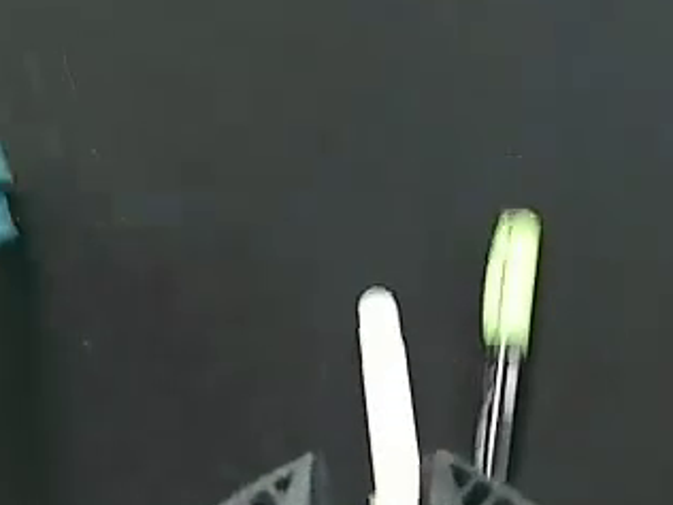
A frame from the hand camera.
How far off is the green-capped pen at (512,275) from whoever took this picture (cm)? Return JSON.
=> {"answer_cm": 27.5}
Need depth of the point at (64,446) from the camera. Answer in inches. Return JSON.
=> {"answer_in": 10.0}
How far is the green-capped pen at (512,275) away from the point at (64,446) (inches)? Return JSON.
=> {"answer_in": 5.1}
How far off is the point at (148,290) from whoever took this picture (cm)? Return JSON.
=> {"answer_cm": 27.6}
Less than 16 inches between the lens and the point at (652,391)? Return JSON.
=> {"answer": true}
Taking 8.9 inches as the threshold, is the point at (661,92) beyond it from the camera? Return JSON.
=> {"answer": true}
